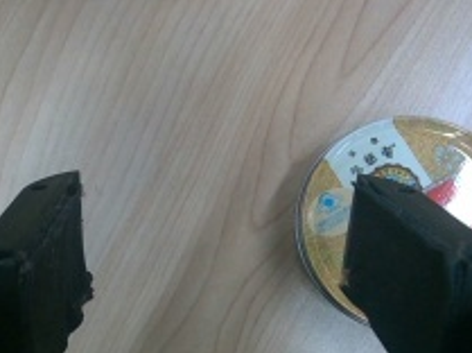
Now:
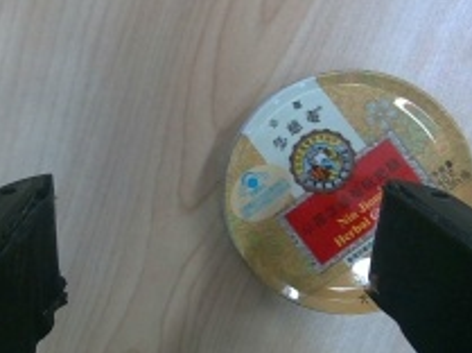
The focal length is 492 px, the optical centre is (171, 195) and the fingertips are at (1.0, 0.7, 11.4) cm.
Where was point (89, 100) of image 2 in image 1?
[180, 121]
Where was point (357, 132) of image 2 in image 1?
[425, 170]
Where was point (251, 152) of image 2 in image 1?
[330, 176]
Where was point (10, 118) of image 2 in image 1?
[106, 128]
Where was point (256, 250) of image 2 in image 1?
[325, 262]
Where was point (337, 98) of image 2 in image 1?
[410, 139]
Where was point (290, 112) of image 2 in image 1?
[367, 145]
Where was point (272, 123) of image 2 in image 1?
[350, 153]
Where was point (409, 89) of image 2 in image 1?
out of view
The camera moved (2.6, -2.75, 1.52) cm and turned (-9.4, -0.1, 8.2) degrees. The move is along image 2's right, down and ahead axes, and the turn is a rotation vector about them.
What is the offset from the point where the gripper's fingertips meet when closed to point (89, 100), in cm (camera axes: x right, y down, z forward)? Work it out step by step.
Same point in image 1: (180, 121)
Lens distortion: small
Corrected for the turn = (180, 121) rotated by (9.4, 0.1, -8.2) degrees = (164, 35)
Disparity in x = 164 - 89 = 75 px
Pixels from centre = 164 - 171 = -7 px
Depth = (focal length · move right - pixels from centre · move ahead) / disparity = (492 · 2.6 - (-7) · 1.52) / 75 = (1279.2 - (-10.64)) / 75 = 1289.84 / 75 = 17.2 cm
Right of the camera = (x - centre x) · depth / focal length = (89 - 171) · 17.2 / 492 = -2.9 cm
Down from the camera = (y - centre y) · depth / focal length = (100 - 195) · 17.2 / 492 = -3.3 cm
From the fingertips = (right, down, depth) - fingertips = (-2.9, -3.3, 17.2) - (1.0, 0.7, 11.4) = (-3.9, -4.0, 5.8) cm
Would closing now pinch that exact spot? no
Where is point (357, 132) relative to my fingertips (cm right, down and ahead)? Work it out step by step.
Same point in image 1: (425, 170)
Lens distortion: small
Corrected for the turn = (425, 170) rotated by (9.4, 0.1, -8.2) degrees = (421, 50)
Disparity in y = 50 - 132 = -82 px
Pixels from centre = 50 - 195 = -145 px
Depth = (focal length · move down - pixels from centre · move ahead) / disparity = (492 · (-2.75) - (-145) · 1.52) / (-82) = (-1353 - (-220.4)) / (-82) = -1132.6 / (-82) = 13.8 cm
Right of the camera = (x - centre x) · depth / focal length = (357 - 171) · 13.8 / 492 = 5.2 cm
Down from the camera = (y - centre y) · depth / focal length = (132 - 195) · 13.8 / 492 = -1.8 cm
From the fingertips = (right, down, depth) - fingertips = (5.2, -1.8, 13.8) - (1.0, 0.7, 11.4) = (4.2, -2.5, 2.4) cm
Would closing now pinch that exact spot? no
